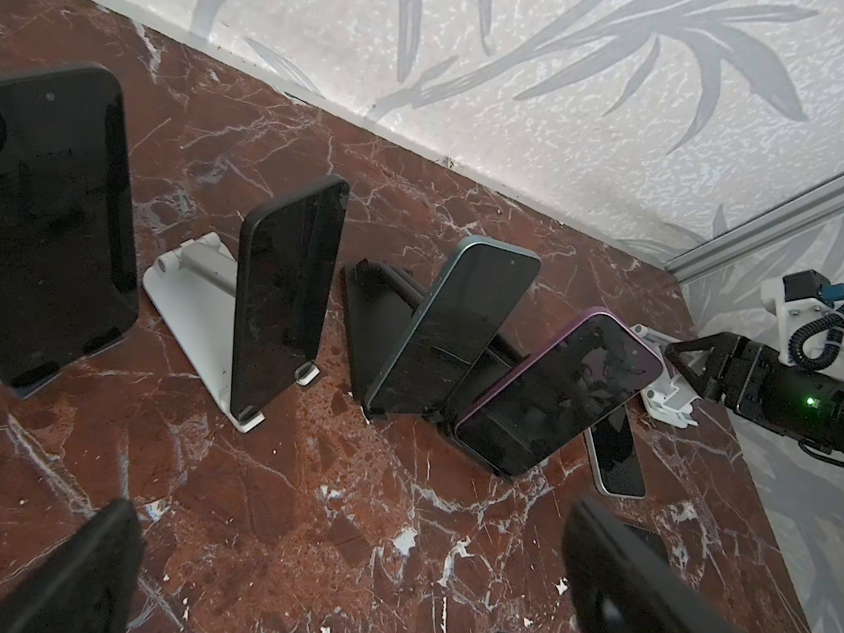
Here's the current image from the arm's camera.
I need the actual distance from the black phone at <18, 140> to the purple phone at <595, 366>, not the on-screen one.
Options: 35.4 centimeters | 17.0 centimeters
35.4 centimeters

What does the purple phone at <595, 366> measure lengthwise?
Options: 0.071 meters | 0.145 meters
0.145 meters

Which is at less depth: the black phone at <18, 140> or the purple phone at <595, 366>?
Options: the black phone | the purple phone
the black phone

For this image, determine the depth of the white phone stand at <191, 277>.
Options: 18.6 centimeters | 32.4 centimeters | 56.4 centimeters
32.4 centimeters

